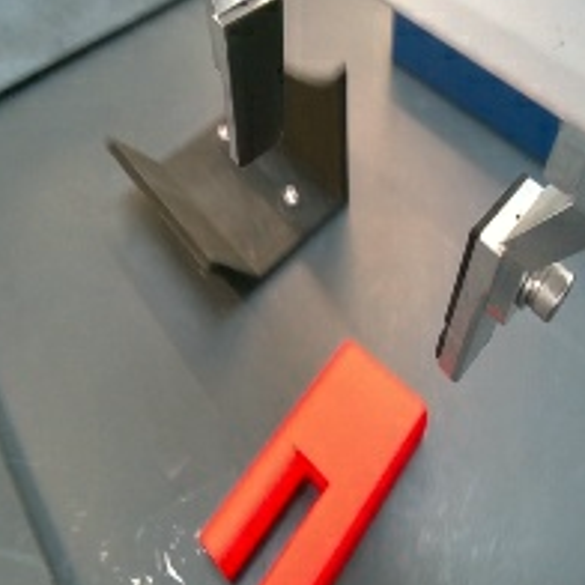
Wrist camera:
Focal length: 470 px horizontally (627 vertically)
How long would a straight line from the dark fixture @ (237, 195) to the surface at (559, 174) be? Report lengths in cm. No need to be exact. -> 25 centimetres
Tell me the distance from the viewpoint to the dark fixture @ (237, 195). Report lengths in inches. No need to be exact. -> 13 inches
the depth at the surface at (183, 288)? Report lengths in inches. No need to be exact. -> 12 inches
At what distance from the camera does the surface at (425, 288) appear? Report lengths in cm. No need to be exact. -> 27 centimetres
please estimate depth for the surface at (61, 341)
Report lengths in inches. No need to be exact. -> 11 inches
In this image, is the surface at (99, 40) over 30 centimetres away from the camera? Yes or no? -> Yes
